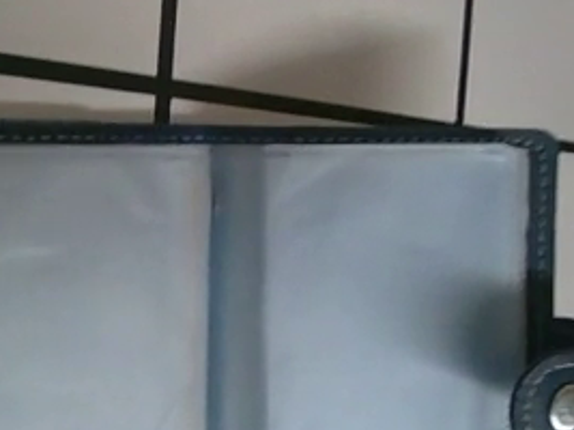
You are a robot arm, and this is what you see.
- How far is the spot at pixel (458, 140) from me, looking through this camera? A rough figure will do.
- About 18 centimeters.
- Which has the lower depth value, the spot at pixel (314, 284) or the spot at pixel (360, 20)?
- The spot at pixel (314, 284), by the look of it.
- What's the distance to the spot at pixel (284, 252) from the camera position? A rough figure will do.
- It's 17 centimeters away.
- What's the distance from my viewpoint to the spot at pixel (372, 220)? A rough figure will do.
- Roughly 17 centimeters from the viewpoint.
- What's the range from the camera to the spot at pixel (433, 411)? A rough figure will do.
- About 18 centimeters.
